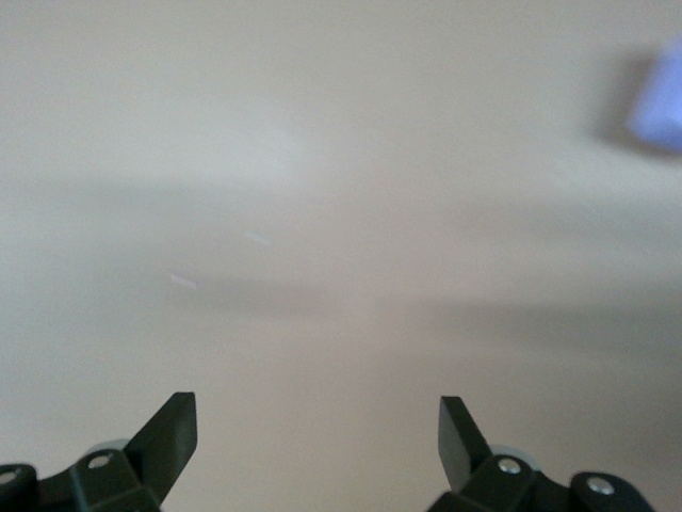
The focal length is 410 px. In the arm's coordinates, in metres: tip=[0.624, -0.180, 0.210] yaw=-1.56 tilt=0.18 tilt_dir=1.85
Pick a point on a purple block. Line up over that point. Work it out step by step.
Purple block: pixel (654, 123)
Spot straight below the gripper: (374, 297)
Offset right in the picture ≈ 0.214 m
Offset up in the picture ≈ 0.139 m
Picture right, in the arm's axes = (cos(yaw), sin(yaw)) = (cos(-1.56), sin(-1.56)) = (0.011, -1.000)
Picture up, in the arm's axes = (-sin(yaw), cos(yaw)) = (1.000, 0.011)
Move = offset right * picture right + offset up * picture up = 0.214 * (0.011, -1.000) + 0.139 * (1.000, 0.011) = (0.141, -0.212) m
New position = tip + move = (0.624, -0.180) + (0.141, -0.212) = (0.765, -0.392) m
Length of the move = sqrt(0.141^2 + (-0.212)^2) = 0.255 m
Lined up before the move (within 0.02 m)? 0.255 >= 0.02, so no
